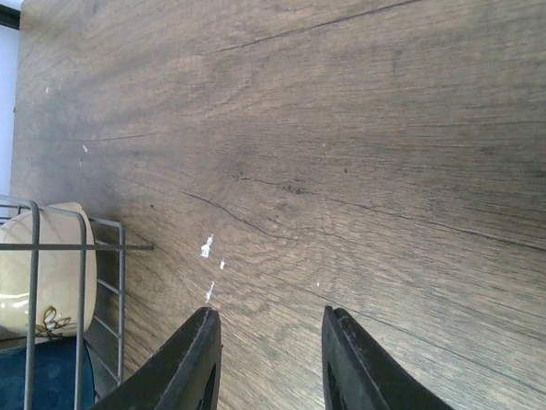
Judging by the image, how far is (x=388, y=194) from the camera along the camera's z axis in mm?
135

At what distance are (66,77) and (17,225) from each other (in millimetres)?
227

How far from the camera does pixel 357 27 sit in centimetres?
14.6

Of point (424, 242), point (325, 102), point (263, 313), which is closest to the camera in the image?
point (424, 242)

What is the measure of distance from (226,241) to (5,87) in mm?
708

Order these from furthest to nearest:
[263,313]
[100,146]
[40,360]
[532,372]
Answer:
[100,146] > [40,360] > [263,313] > [532,372]

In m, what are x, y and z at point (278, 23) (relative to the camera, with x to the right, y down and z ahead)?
(0.002, -0.091, 0.177)

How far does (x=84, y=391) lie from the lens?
0.278 meters

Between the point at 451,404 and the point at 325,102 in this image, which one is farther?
the point at 325,102

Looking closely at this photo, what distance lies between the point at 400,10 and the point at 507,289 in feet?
0.340

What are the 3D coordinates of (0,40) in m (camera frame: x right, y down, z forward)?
(-0.506, -0.304, 0.643)

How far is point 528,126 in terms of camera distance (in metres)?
0.105

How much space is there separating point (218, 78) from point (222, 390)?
180mm

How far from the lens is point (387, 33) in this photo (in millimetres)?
137

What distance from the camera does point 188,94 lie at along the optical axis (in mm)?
232

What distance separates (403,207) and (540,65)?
0.058m

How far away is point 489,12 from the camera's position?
113 millimetres

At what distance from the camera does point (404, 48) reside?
0.432 ft

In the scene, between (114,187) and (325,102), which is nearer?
(325,102)

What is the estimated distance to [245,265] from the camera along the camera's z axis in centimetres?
19.0

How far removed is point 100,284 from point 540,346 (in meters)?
0.329

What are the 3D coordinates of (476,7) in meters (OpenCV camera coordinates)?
(0.066, -0.064, 0.115)

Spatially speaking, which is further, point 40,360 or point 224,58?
point 40,360
